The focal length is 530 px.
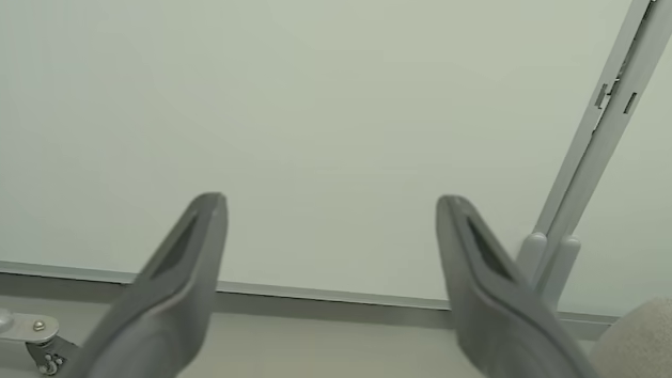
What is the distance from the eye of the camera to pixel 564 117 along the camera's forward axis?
31.48 inches

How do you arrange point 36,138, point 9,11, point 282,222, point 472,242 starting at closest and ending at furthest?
point 472,242 → point 9,11 → point 36,138 → point 282,222

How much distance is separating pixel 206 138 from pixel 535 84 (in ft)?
1.564

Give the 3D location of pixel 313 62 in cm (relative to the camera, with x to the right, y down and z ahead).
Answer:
(-2.9, -16.8, 69.3)

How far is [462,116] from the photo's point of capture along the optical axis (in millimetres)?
769

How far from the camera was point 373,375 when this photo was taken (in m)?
0.833

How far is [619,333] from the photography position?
62.9 cm

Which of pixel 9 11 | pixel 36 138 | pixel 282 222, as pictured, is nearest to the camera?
pixel 9 11

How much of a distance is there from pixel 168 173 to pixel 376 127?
0.992 feet

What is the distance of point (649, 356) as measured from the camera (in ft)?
1.881

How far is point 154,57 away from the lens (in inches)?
25.73

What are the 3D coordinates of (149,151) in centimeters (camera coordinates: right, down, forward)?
(-25.6, -5.2, 70.8)

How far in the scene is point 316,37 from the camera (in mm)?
679

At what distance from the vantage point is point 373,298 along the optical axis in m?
0.893

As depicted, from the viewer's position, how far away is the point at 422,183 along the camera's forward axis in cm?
80.9

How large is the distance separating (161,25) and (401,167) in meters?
0.387

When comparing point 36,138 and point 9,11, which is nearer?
point 9,11

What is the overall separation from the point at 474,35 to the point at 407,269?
1.266ft

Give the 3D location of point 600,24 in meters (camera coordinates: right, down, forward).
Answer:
(0.373, -0.232, 0.741)

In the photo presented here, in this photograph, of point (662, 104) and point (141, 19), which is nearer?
point (141, 19)

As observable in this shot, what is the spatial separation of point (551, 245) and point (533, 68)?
0.318 m

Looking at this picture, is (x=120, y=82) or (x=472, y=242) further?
(x=120, y=82)

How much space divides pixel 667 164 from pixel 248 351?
0.741 meters
